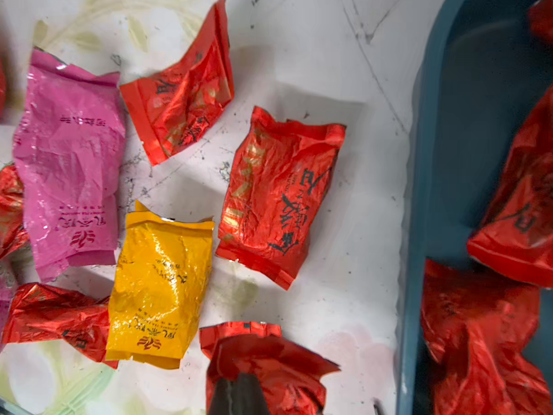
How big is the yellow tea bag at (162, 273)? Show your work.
Actual size ≈ 10.0 cm
Edge pixels: (144, 362), (173, 221)
Size in pixels = √((173 - 144)² + (362 - 221)²) = 144 px
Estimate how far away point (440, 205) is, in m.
0.180
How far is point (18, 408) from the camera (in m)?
0.306
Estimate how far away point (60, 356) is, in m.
0.281
